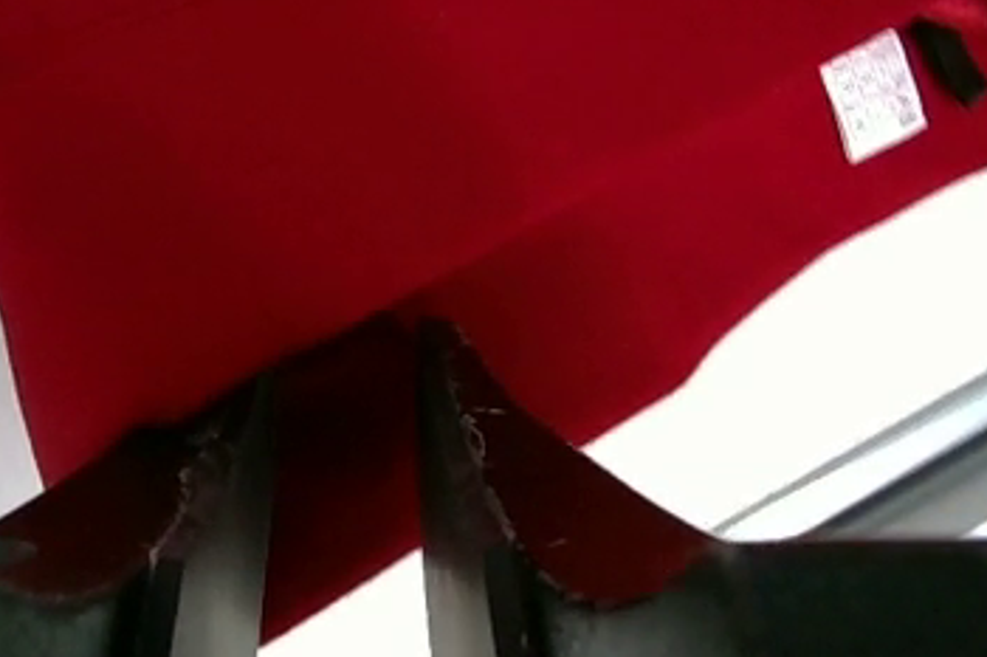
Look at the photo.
- Tell me if the gripper is on the right or left side of the red cloth @ (255, 80) as shown in the photo.
[A] left
[B] right
- B
- To get to the red cloth @ (255, 80) in this view, which way must the label slide, left or right?
[A] left
[B] right
- A
